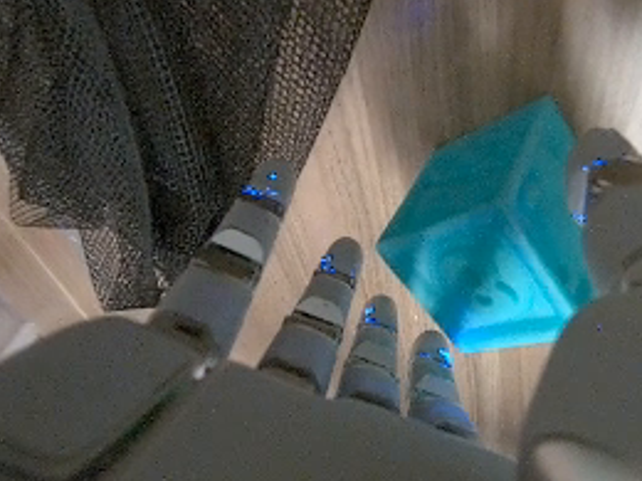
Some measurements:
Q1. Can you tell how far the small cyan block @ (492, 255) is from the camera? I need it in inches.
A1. It's roughly 6.2 inches from the lens.

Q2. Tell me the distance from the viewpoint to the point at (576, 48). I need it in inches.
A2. Looks like 6.3 inches.

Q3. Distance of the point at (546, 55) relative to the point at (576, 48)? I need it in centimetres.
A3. approx 0.9 centimetres

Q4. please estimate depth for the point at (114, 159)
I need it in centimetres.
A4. The point at (114, 159) sits about 28.8 centimetres away.

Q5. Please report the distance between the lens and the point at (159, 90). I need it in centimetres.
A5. Somewhere near 25.0 centimetres.

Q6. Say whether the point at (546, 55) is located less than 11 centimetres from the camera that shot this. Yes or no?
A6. No.

